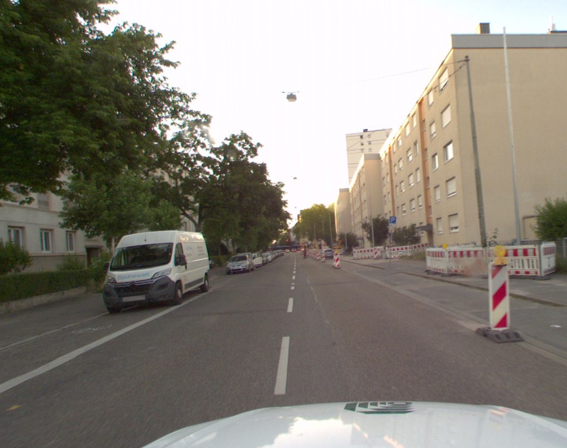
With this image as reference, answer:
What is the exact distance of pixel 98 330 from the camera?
394 inches

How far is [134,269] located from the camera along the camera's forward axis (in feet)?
44.4

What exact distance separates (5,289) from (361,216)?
65.9m

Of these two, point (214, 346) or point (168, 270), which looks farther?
point (168, 270)

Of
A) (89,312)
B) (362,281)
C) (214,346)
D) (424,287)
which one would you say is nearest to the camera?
(214,346)

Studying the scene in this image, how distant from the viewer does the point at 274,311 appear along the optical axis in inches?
423

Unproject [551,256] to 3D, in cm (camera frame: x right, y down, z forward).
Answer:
(928, 109, 1269)

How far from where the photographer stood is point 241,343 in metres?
7.23

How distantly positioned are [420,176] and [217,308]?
1289 inches

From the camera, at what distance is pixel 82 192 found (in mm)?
21305

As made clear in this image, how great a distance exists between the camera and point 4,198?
1235 centimetres

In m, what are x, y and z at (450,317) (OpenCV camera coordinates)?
(3.39, 1.88, 7.82)

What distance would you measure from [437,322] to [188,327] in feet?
16.9

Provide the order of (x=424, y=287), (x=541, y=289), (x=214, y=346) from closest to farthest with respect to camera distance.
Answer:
(x=214, y=346)
(x=541, y=289)
(x=424, y=287)

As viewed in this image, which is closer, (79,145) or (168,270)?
(79,145)

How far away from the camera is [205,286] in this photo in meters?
17.6

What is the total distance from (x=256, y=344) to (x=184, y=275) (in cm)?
745

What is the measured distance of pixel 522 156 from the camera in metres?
27.3

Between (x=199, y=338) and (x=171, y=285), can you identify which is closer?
(x=199, y=338)

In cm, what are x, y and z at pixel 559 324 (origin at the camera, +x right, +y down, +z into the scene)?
(465, 167, 612)

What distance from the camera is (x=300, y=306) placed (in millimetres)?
11586

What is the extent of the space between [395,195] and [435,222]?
61.5ft

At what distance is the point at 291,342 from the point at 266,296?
24.0 ft
